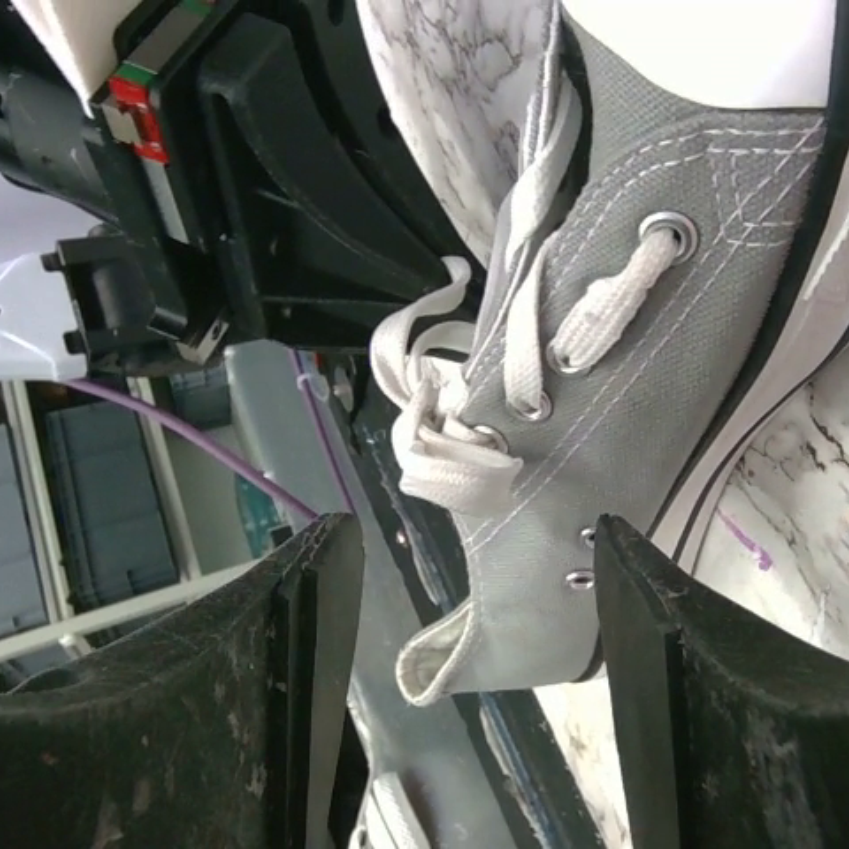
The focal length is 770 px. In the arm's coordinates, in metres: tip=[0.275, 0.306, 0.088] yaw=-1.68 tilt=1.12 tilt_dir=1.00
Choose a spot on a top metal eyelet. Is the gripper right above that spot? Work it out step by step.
Top metal eyelet: at (673, 221)
Spot straight below the gripper: (626, 479)
Gap right in the image ≈ 0.018 m
Gap up in the image ≈ 0.058 m
Image right, in the arm's axes = (cos(yaw), sin(yaw)) = (cos(-1.68), sin(-1.68)) = (-0.109, -0.994)
Image up, in the arm's axes = (-sin(yaw), cos(yaw)) = (0.994, -0.109)
Move = gap right · image right + gap up · image up = 0.018 · (-0.109, -0.994) + 0.058 · (0.994, -0.109) = (0.056, -0.024) m
Target = tip + move = (0.275, 0.306) + (0.056, -0.024) = (0.331, 0.282) m
Length of the move = √(0.056² + (-0.024)²) = 0.061 m
Lined up (within 0.02 m)? 0.061 ≥ 0.02, so no
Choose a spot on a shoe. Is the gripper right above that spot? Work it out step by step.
Shoe: at (761, 124)
Spot straight below the gripper: (626, 479)
Gap right in the image ≈ 0.030 m
Gap up in the image ≈ 0.074 m
Image right, in the arm's axes = (cos(yaw), sin(yaw)) = (cos(-1.68), sin(-1.68)) = (-0.109, -0.994)
Image up, in the arm's axes = (-sin(yaw), cos(yaw)) = (0.994, -0.109)
Move = gap right · image right + gap up · image up = 0.030 · (-0.109, -0.994) + 0.074 · (0.994, -0.109) = (0.070, -0.038) m
Target = tip + move = (0.275, 0.306) + (0.070, -0.038) = (0.345, 0.268) m
Length of the move = √(0.070² + (-0.038)²) = 0.080 m
Lined up (within 0.02 m)? 0.080 ≥ 0.02, so no
